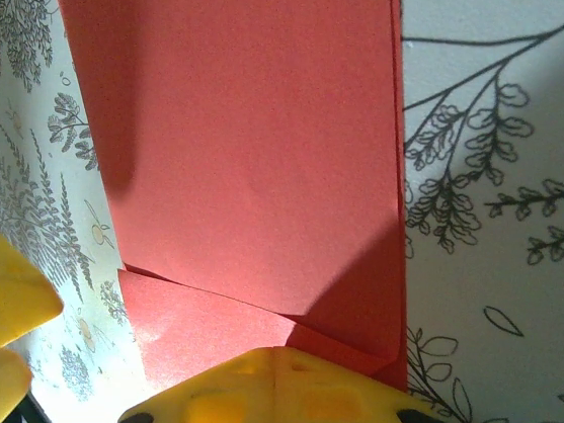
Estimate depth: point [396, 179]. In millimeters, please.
Around 62 millimeters.

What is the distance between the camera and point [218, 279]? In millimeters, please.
100 millimeters from the camera.

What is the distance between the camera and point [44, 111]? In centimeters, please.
It's about 14.7 centimeters away.

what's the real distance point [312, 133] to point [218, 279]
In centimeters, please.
I'd say 4.8 centimeters.

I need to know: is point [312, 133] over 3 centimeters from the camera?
Yes

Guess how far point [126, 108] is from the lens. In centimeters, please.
10.7 centimeters or so.

